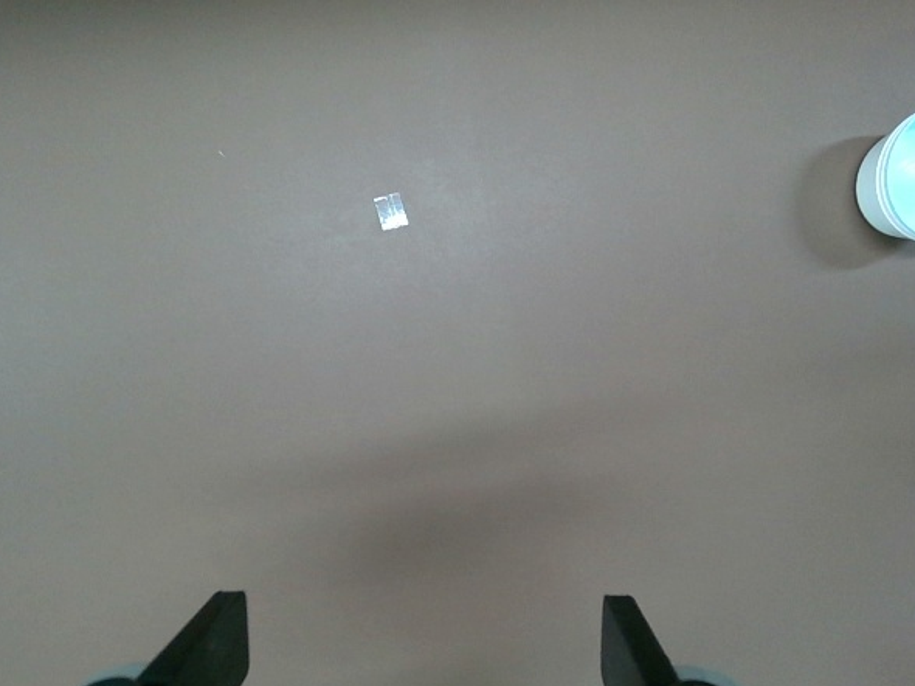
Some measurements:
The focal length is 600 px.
What horizontal-and-vertical displacement aligns the gripper with the tiny pale square marker near <390, 211> (m)? 0.060 m left / 0.181 m up
Along the approach direction, how far must the gripper still advance to reach the tiny pale square marker near <390, 211> (m)? 0.407 m
